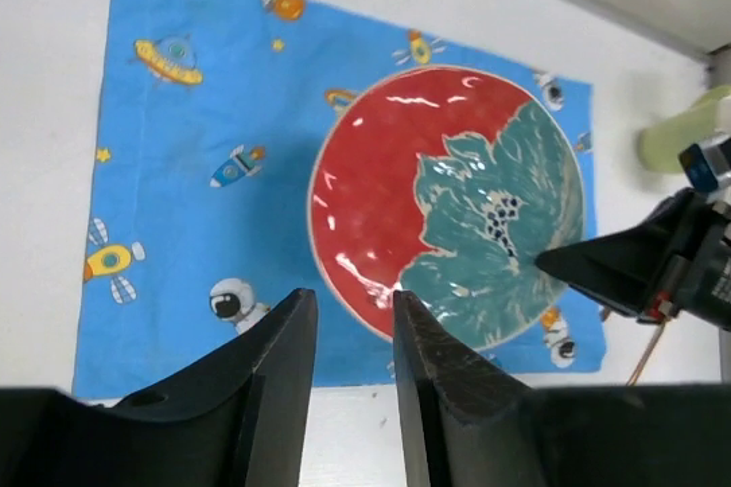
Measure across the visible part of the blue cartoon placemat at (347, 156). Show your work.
Physical size ≈ 35.6 cm
Endpoints: (325, 385), (362, 16)
Apparent size = √((362 − 325)² + (385 − 16)²) = 371 px
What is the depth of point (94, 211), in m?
0.390
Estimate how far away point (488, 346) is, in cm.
39.5
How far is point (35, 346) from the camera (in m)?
0.363
